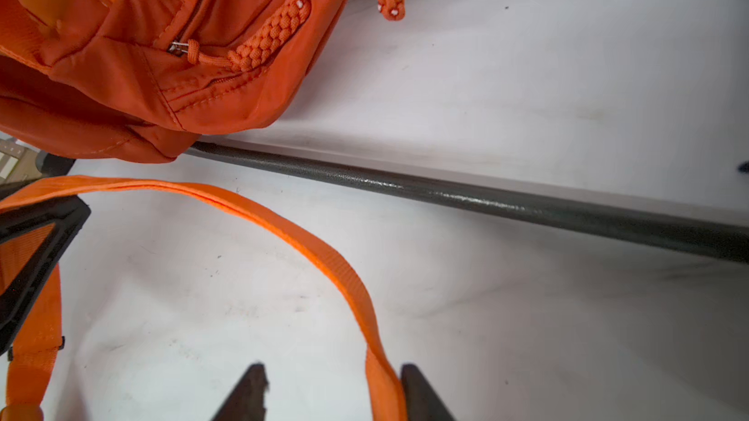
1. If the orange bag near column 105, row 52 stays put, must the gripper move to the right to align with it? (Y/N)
N
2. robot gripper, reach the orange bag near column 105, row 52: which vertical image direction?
up
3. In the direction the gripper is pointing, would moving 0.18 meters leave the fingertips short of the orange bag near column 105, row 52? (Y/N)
N
